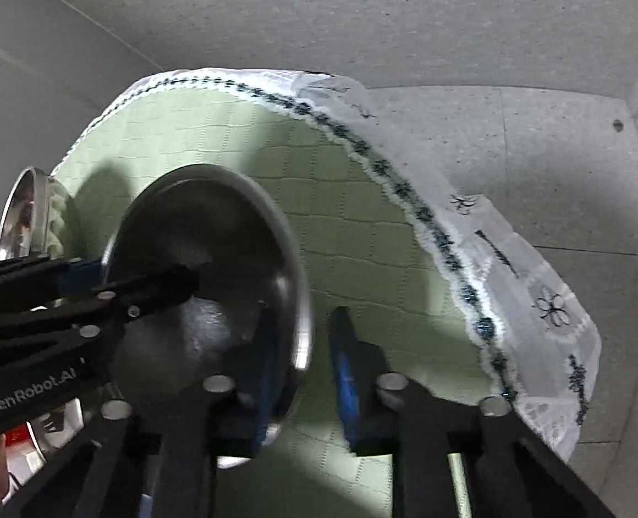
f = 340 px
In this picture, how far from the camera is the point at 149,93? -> 22.7 cm
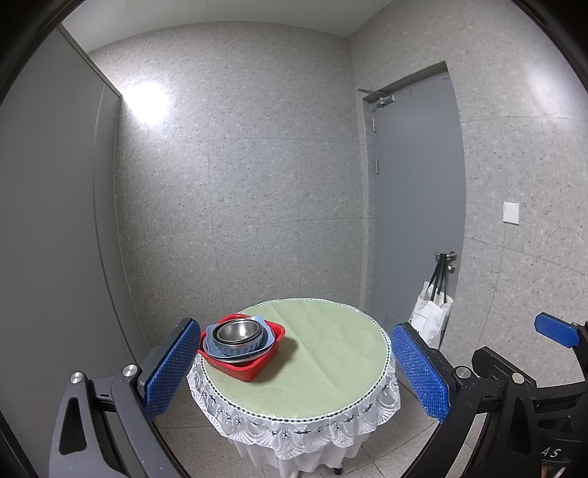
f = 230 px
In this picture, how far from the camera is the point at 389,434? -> 110.5 cm
